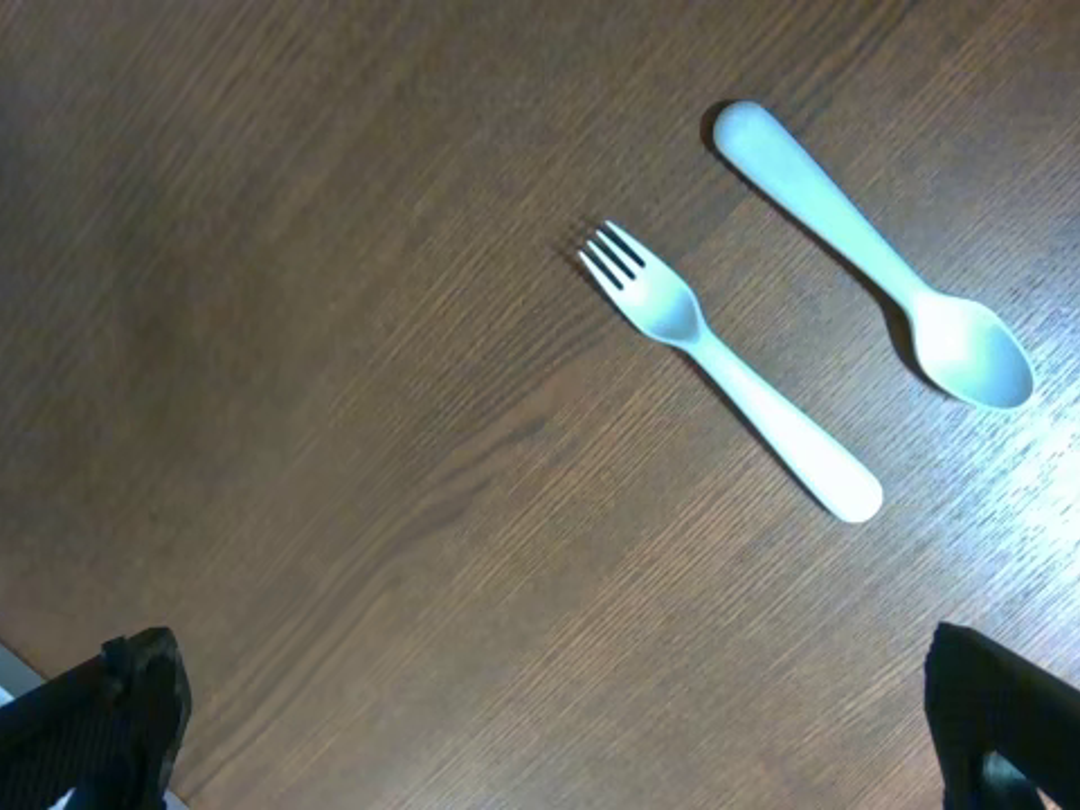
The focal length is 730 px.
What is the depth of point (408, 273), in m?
0.30
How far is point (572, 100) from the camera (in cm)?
28.7
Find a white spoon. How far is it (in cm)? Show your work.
Position in the image: (973, 356)
Edges: (725, 109), (1019, 403)
Apparent size = √((1019 - 725)² + (403 - 109)²) = 416 px
Actual size ≈ 16.0 cm
Depth = focal length · actual size / apparent size = 730 · 16.0 / 416 = 28.1 cm
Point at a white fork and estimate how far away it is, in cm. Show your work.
Position in the image: (642, 284)
Edges: (593, 237), (872, 515)
Apparent size = √((872 - 593)² + (515 - 237)²) = 394 px
Actual size ≈ 16.0 cm
Depth = focal length · actual size / apparent size = 730 · 16.0 / 394 = 29.6 cm
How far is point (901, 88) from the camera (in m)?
0.28
